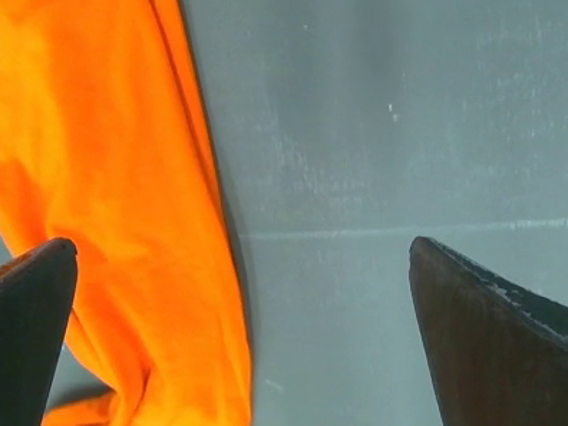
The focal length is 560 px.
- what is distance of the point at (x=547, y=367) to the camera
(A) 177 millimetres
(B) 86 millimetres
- (B) 86 millimetres
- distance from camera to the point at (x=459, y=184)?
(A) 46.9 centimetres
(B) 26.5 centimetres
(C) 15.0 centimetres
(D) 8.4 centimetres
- (B) 26.5 centimetres
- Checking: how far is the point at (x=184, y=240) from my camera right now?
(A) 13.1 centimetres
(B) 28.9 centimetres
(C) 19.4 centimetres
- (B) 28.9 centimetres
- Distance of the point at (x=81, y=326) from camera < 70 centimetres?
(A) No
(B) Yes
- (B) Yes
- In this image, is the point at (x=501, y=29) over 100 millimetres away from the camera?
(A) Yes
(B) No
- (A) Yes
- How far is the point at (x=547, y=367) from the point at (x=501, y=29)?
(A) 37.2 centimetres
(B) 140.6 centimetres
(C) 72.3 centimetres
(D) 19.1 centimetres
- (D) 19.1 centimetres
